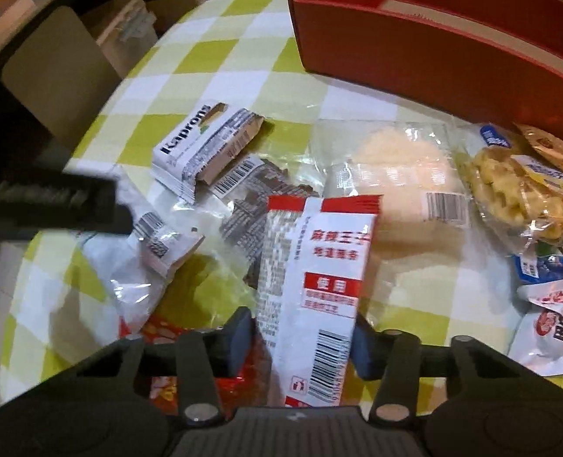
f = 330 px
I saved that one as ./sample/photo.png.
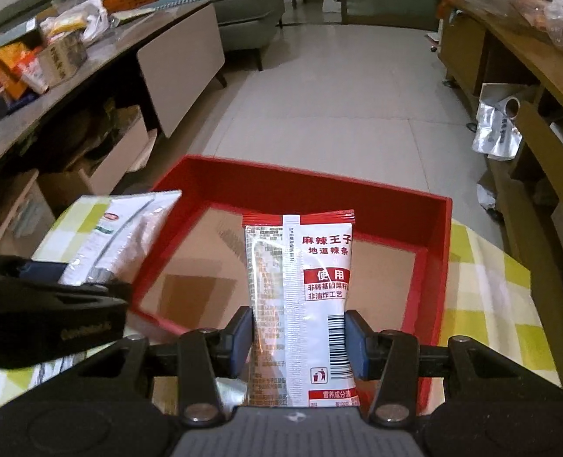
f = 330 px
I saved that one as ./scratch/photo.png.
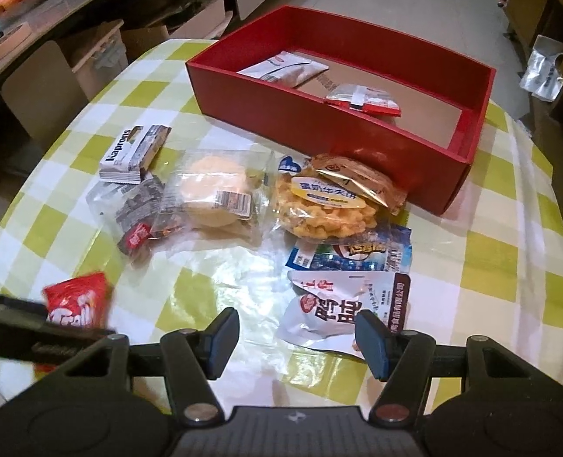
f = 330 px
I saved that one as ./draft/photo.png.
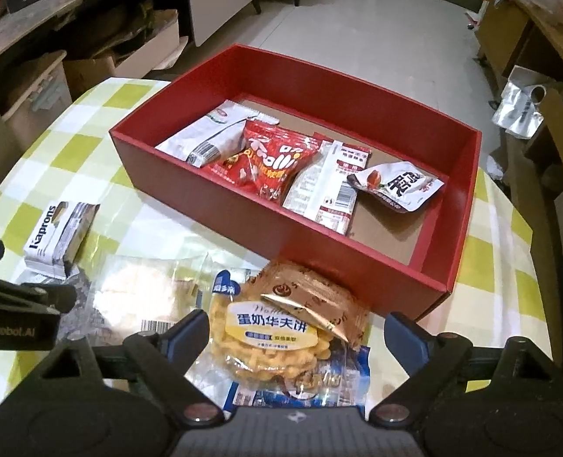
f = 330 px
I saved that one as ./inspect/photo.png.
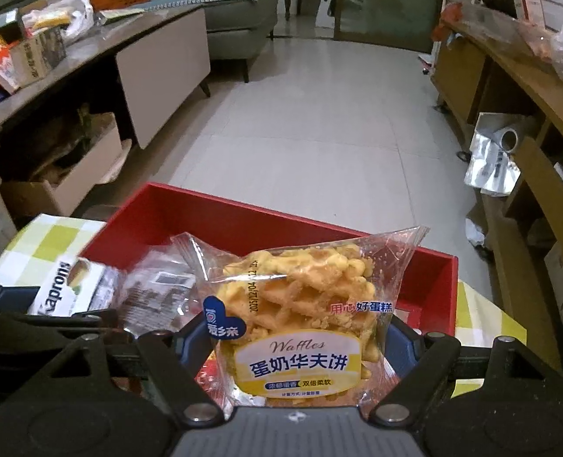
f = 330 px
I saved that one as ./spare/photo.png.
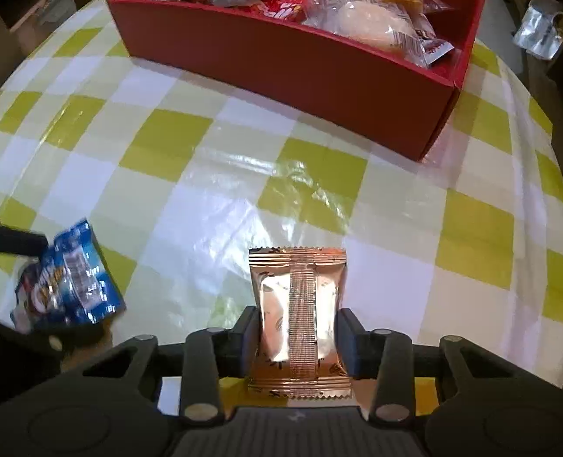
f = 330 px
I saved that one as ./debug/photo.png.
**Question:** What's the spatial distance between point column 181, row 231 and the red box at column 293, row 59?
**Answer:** Approximately 12.1 centimetres.

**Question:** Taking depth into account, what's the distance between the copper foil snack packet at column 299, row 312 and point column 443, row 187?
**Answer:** Approximately 12.4 centimetres.

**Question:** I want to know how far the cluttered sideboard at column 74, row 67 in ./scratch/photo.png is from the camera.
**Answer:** Approximately 51.9 centimetres.

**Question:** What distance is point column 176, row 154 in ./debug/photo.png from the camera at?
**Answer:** Approximately 20.7 centimetres.

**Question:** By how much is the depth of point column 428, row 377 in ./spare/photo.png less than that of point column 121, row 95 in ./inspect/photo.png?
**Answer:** 31.7 centimetres.

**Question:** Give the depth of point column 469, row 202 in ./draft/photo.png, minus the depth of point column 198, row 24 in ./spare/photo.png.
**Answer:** -67.4 centimetres.

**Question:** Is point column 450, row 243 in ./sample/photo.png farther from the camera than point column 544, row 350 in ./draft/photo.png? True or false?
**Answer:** False.

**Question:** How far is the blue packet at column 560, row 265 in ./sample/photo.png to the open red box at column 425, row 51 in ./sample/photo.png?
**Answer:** Approximately 15.4 centimetres.

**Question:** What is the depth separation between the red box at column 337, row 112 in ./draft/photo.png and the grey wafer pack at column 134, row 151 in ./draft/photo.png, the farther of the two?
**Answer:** Approximately 6.7 centimetres.

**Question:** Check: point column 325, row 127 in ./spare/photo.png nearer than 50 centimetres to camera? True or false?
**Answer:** False.

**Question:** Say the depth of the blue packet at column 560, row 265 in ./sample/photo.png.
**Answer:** Approximately 13.2 centimetres.

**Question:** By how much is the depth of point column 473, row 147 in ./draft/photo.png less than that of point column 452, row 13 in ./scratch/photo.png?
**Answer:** 61.9 centimetres.

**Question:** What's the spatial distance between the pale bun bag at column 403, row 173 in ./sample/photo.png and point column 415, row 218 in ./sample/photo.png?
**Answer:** Approximately 2.3 centimetres.

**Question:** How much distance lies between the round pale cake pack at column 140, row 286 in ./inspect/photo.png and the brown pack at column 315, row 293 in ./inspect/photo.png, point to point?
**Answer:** Approximately 11.4 centimetres.

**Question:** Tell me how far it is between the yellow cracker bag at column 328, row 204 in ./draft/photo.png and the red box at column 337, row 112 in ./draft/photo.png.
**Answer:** Approximately 7.5 centimetres.

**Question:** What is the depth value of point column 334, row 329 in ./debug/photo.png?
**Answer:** Approximately 13.4 centimetres.

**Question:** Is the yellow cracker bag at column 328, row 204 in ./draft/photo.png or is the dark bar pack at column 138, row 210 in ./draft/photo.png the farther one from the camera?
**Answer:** The dark bar pack.

